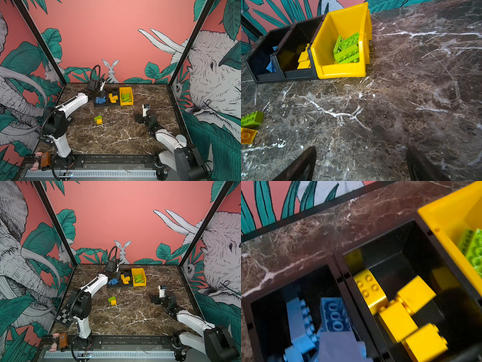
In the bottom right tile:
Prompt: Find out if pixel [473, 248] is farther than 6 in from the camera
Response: Yes

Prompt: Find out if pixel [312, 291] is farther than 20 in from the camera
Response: No

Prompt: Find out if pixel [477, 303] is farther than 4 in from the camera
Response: Yes

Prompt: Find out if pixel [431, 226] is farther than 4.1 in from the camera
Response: Yes

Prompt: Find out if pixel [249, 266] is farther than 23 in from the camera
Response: No

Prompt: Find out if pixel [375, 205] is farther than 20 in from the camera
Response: No

